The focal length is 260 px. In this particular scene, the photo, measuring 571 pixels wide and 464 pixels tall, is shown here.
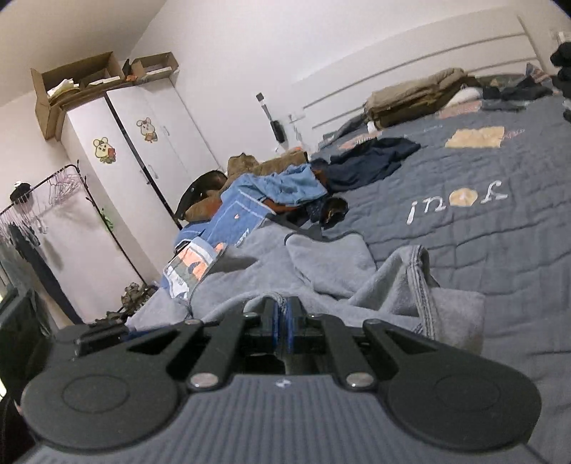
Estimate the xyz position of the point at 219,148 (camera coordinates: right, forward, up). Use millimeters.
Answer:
(-628, 2493, 910)

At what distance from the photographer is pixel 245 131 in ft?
7.34

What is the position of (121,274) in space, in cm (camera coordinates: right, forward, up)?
(-146.8, 209.7, -31.9)

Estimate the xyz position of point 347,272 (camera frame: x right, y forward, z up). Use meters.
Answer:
(0.089, 0.353, -0.045)

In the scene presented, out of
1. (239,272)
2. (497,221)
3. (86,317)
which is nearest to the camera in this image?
(497,221)

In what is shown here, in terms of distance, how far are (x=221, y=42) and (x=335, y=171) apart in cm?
191.1

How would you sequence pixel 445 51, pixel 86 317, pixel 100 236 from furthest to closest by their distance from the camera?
1. pixel 100 236
2. pixel 86 317
3. pixel 445 51

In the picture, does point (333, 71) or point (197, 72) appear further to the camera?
point (197, 72)

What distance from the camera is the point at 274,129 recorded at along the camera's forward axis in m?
2.04

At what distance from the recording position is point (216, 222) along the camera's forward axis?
29.72 inches

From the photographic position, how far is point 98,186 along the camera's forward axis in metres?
1.73

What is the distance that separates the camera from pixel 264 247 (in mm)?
534

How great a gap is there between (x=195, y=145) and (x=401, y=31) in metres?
2.07

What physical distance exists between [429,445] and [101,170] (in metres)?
2.27

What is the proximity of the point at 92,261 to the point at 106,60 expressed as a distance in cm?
188.4

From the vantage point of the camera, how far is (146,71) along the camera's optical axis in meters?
1.97

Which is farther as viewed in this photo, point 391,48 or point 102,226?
point 102,226

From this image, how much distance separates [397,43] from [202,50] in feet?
5.51

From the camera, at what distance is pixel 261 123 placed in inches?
83.09

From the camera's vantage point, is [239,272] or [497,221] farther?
[239,272]

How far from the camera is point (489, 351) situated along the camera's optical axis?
0.566ft

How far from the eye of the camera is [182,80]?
2.19 meters

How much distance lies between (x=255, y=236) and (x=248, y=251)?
0.04m
